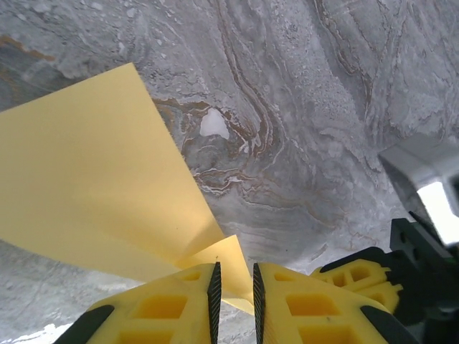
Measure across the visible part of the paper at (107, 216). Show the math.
Real span ≈ 7.7 cm
Edge pixels: (44, 255), (188, 169)
Span in pixels = √((188 − 44)² + (255 − 169)²) = 168 px
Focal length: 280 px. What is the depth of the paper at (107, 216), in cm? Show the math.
Distance = focal length × real span / span in pixels = 280 × 7.7 / 168 = 12.8 cm
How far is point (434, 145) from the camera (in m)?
0.123
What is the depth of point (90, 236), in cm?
12.5
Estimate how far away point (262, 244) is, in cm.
20.0
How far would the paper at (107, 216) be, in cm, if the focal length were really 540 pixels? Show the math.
Distance = focal length × real span / span in pixels = 540 × 7.7 / 168 = 24.8 cm
